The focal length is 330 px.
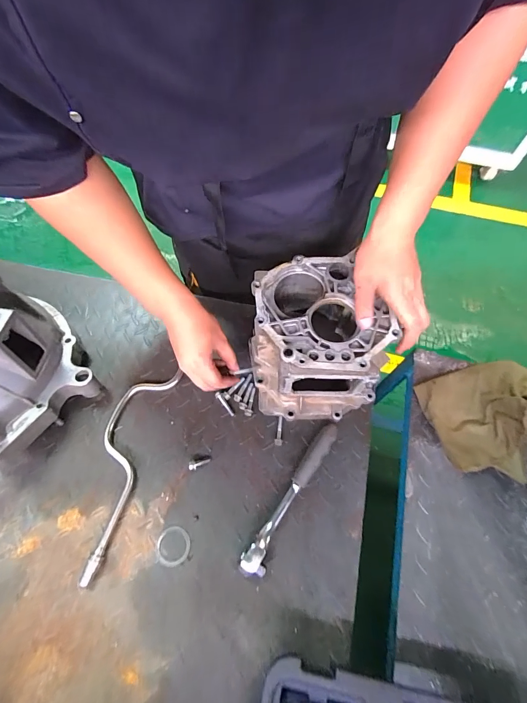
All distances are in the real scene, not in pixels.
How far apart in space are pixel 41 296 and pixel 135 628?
578mm

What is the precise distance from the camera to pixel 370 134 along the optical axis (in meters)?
0.399

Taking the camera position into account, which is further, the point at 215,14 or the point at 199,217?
the point at 199,217

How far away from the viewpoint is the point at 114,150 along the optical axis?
0.276m

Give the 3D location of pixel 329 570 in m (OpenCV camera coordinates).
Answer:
(0.094, 0.313, 0.472)

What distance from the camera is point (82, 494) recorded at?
51.5cm

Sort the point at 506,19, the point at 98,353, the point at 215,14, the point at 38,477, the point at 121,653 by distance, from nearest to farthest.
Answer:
the point at 215,14 → the point at 506,19 → the point at 121,653 → the point at 38,477 → the point at 98,353

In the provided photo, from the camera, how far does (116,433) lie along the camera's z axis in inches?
21.68

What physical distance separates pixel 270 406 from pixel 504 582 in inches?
16.34

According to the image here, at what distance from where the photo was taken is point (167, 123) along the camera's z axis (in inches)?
9.68

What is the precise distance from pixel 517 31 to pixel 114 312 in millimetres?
664

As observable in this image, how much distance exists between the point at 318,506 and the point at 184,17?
55.3 centimetres

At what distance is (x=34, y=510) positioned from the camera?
51.0 cm

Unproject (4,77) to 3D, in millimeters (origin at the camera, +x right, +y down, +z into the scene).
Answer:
(-168, -178, 213)

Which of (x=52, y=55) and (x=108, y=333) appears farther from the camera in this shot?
(x=108, y=333)

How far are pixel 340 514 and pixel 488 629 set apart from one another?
236 mm

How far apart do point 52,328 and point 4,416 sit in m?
0.155

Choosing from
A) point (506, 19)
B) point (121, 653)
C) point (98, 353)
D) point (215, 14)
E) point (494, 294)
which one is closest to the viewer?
point (215, 14)

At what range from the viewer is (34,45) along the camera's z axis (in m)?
0.193

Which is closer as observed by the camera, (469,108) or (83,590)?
(469,108)

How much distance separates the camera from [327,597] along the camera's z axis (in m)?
0.459

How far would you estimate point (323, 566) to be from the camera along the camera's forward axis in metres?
0.475

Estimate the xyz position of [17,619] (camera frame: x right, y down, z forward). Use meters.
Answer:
(-0.344, 0.374, 0.460)
